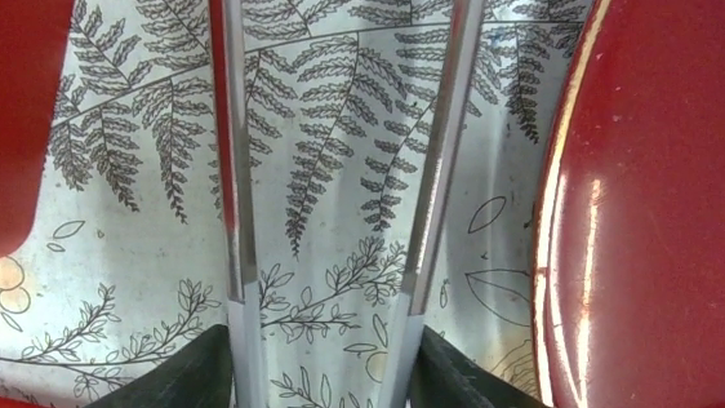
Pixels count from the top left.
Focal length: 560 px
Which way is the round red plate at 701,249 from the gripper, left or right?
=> Right!
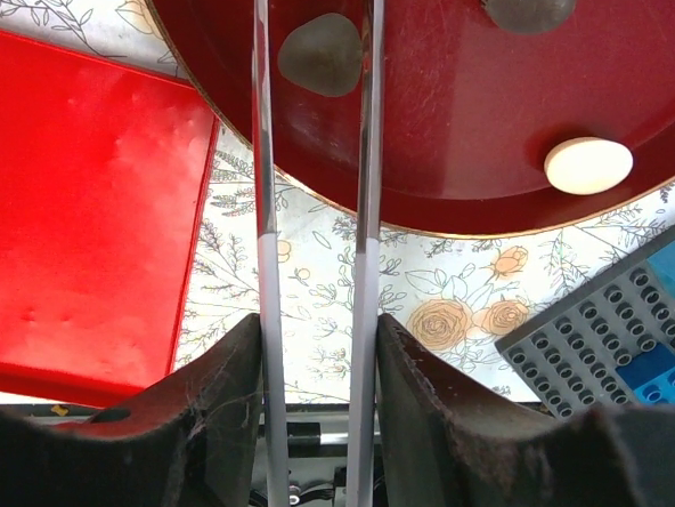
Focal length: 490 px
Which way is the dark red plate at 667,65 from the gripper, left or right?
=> Right!
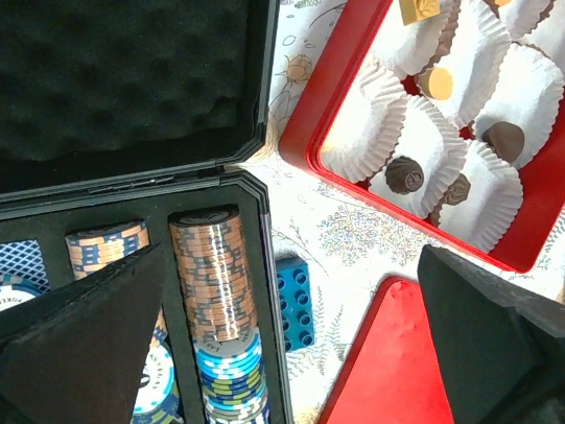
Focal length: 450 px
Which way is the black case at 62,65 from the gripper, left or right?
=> Left!
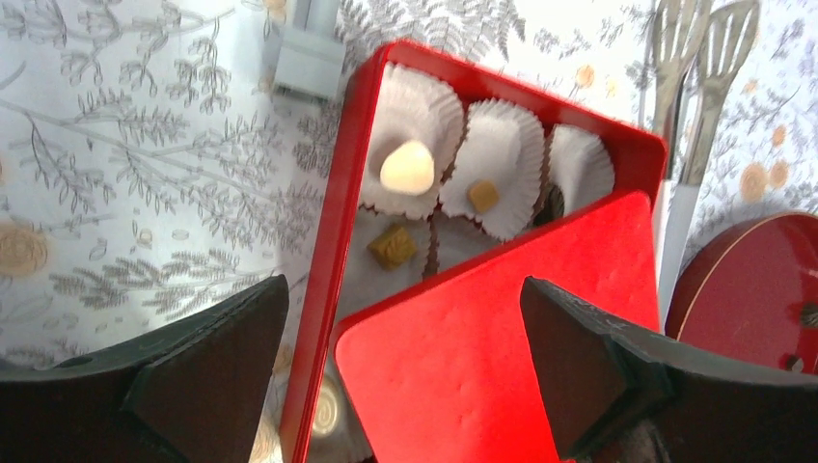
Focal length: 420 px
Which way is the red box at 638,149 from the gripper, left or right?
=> Right!
